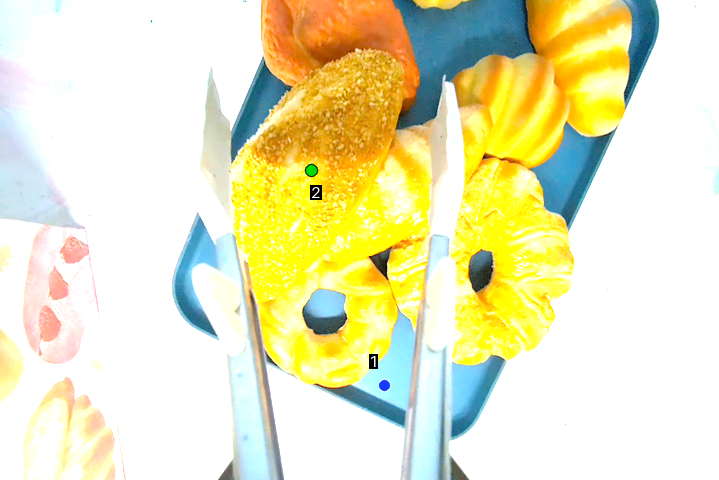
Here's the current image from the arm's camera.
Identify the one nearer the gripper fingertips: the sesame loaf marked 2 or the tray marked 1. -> The sesame loaf is closer.
